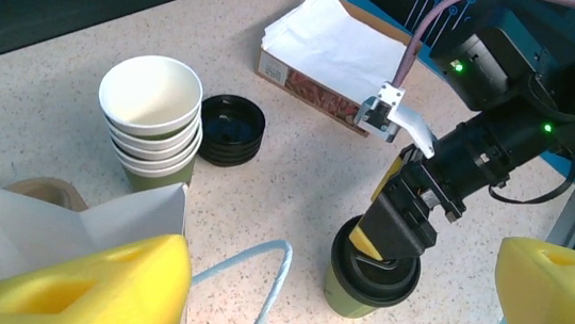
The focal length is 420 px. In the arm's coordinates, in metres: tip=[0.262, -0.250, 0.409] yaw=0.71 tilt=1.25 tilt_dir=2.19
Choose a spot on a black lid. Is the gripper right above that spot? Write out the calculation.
Black lid: at (380, 284)
Where the gripper would land: below the picture
Gap right in the picture ≈ 0.113 m
Gap up in the picture ≈ 0.104 m
Picture right, in the arm's axes = (cos(yaw), sin(yaw)) = (cos(0.71), sin(0.71)) = (0.758, 0.652)
Picture up, in the arm's axes = (-sin(yaw), cos(yaw)) = (-0.652, 0.758)
Move = gap right · picture right + gap up · picture up = 0.113 · (0.758, 0.652) + 0.104 · (-0.652, 0.758) = (0.018, 0.153) m
Target = tip + move = (0.262, -0.250) + (0.018, 0.153) = (0.280, -0.097) m
Distance to move = √(0.018² + 0.153²) = 0.154 m
Lined up (within 0.02 m)? 0.154 ≥ 0.02, so no
